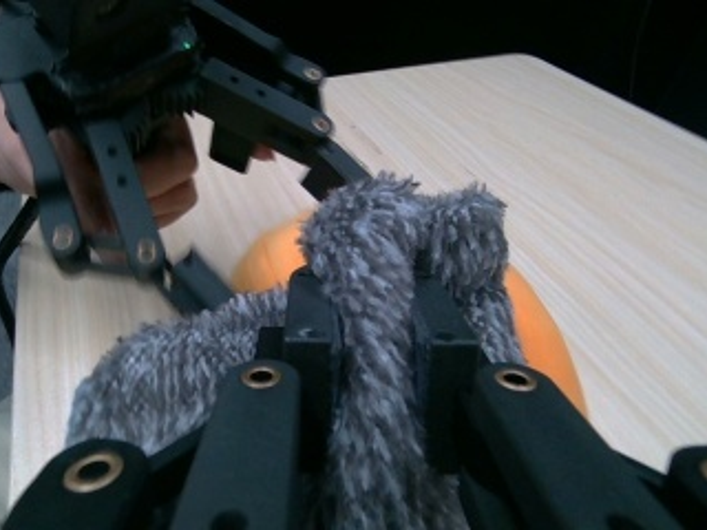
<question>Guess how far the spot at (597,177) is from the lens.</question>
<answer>Roughly 42.5 cm</answer>
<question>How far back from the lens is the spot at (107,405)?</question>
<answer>Roughly 7.9 cm</answer>
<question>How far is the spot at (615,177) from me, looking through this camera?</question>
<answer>Roughly 42.8 cm</answer>
